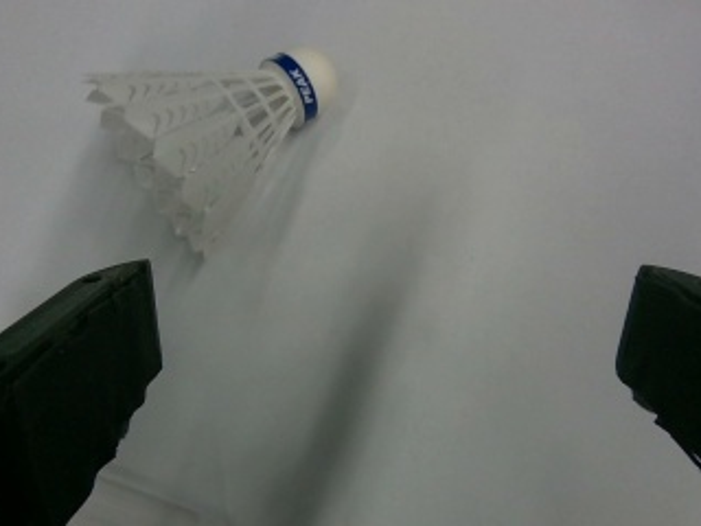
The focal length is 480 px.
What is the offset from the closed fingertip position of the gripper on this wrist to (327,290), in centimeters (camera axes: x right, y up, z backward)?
(-1.7, -0.3, -6.7)

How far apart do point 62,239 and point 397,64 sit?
146mm

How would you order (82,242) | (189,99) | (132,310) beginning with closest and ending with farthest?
(132,310), (189,99), (82,242)

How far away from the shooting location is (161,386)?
17.3 centimetres

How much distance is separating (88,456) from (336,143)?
143 mm

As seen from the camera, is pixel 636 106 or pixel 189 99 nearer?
pixel 189 99

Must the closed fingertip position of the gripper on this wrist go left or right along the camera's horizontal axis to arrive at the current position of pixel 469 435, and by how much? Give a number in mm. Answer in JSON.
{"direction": "right", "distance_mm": 37}

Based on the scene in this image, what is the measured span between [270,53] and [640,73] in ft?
0.497

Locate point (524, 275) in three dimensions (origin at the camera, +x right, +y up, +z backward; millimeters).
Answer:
(68, -5, -186)

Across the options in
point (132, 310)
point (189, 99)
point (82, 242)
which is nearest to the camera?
point (132, 310)

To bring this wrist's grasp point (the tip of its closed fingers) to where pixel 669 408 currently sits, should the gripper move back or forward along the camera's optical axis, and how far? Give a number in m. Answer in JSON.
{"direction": "back", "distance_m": 0.034}

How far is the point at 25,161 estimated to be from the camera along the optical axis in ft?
0.582

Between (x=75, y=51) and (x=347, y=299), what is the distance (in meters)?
0.143

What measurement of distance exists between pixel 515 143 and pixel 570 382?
0.096m

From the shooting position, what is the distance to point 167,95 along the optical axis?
0.133 meters

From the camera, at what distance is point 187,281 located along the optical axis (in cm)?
17.8

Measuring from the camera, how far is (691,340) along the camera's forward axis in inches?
2.95

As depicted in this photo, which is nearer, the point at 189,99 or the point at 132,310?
the point at 132,310

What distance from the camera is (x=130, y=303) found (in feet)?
0.262

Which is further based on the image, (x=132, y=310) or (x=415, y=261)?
(x=415, y=261)

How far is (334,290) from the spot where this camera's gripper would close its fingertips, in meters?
0.069

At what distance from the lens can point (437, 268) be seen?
0.603 feet

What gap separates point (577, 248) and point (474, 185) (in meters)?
0.048

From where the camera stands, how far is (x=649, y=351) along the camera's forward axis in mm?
83

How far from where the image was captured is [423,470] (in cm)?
17.7

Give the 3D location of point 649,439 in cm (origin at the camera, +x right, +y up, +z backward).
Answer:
(11.5, -6.8, -18.3)

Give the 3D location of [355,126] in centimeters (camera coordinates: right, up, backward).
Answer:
(0.2, 5.4, -18.7)
